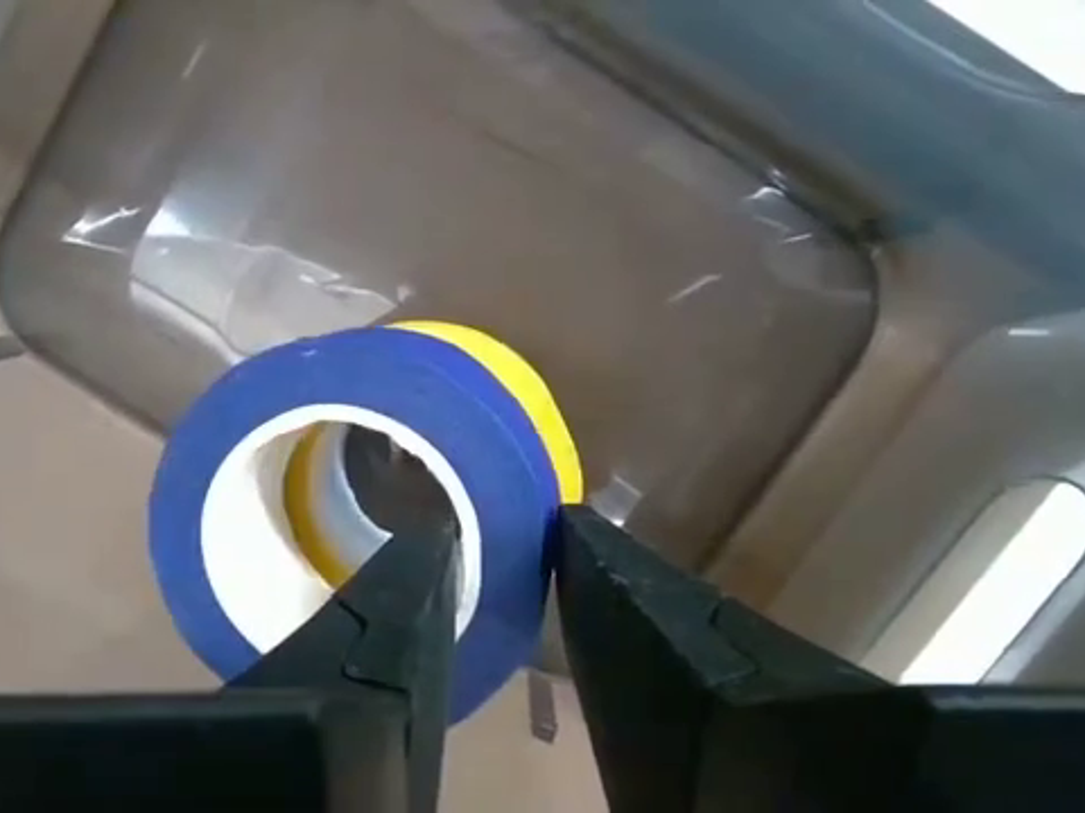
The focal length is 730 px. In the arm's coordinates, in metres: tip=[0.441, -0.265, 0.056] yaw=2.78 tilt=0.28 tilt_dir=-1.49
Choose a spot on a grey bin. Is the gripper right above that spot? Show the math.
Grey bin: at (453, 251)
Where the gripper would land: (518, 531)
Offset right in the image: about -0.015 m
Offset up in the image: about 0.047 m
Image right, in the arm's axes = (cos(yaw), sin(yaw)) = (cos(2.78), sin(2.78)) = (-0.935, 0.354)
Image up, in the arm's axes = (-sin(yaw), cos(yaw)) = (-0.354, -0.935)
Move = offset right * image right + offset up * image up = -0.015 * (-0.935, 0.354) + 0.047 * (-0.354, -0.935) = (-0.003, -0.049) m
Goal = tip + move = (0.441, -0.265) + (-0.003, -0.049) = (0.438, -0.314) m
Length of the move = sqrt((-0.003)^2 + (-0.049)^2) = 0.049 m
Lined up (within 0.02 m)? 0.049 >= 0.02, so no
